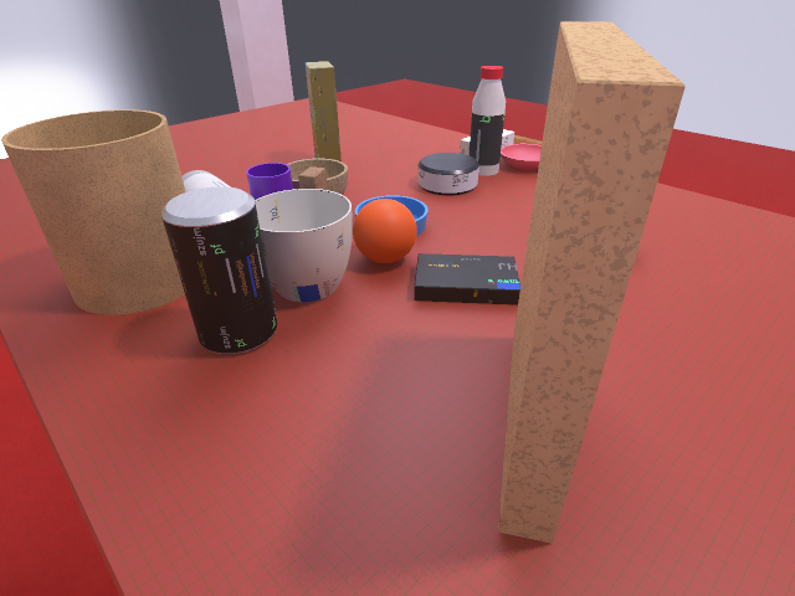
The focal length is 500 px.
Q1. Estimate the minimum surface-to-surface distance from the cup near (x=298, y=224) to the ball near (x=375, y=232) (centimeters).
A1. 1.4

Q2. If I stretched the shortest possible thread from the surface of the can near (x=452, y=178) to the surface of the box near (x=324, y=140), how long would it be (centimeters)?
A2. 12.9

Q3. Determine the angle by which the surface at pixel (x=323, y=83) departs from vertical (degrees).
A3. 0

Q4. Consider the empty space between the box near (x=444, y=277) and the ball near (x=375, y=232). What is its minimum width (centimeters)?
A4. 0.9

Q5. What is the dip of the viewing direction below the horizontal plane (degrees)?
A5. 34

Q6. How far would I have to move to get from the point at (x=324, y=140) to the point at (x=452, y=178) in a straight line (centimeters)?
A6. 21.1

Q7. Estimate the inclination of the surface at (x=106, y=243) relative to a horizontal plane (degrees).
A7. 90

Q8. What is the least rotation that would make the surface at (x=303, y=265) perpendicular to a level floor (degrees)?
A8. 8

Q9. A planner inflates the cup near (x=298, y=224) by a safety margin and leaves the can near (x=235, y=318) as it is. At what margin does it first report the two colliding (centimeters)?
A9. 0.9

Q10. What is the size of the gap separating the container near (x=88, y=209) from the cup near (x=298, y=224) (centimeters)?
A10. 6.3

